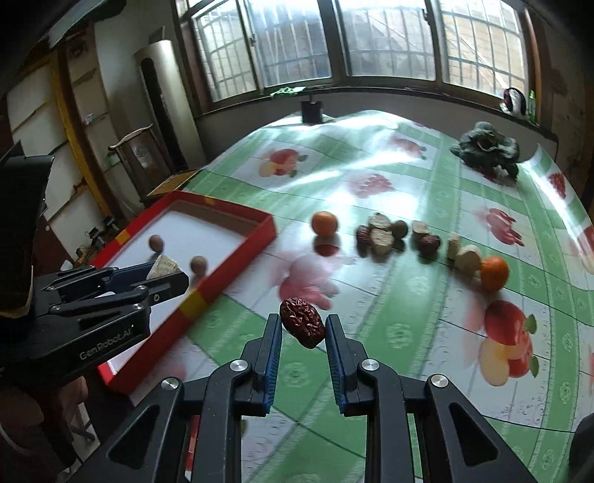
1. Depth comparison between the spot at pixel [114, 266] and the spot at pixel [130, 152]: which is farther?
The spot at pixel [130, 152].
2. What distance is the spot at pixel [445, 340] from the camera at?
15.2 centimeters.
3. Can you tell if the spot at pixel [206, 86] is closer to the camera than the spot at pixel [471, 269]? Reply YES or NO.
NO.
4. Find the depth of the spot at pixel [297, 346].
17.7 centimeters.
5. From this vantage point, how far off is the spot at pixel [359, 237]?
24.0 centimeters.
